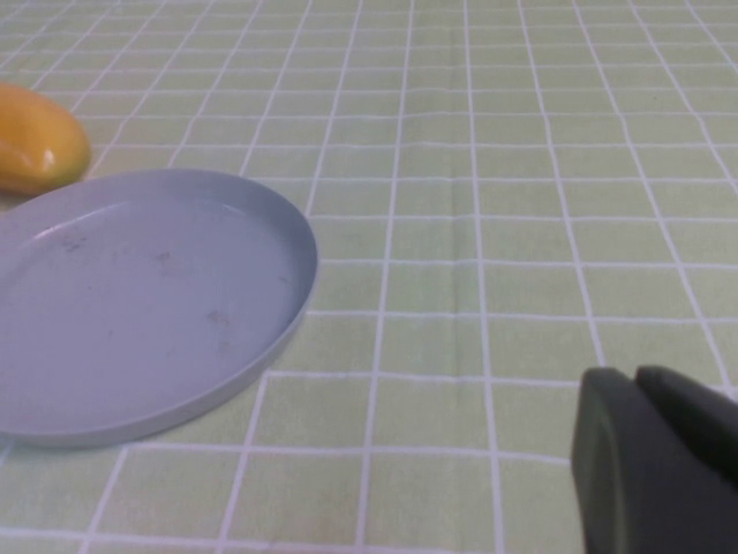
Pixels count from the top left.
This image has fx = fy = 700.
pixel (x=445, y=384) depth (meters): 0.304
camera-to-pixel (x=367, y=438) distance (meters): 0.285
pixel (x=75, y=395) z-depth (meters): 0.306
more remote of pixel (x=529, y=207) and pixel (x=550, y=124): pixel (x=550, y=124)
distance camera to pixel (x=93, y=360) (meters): 0.321
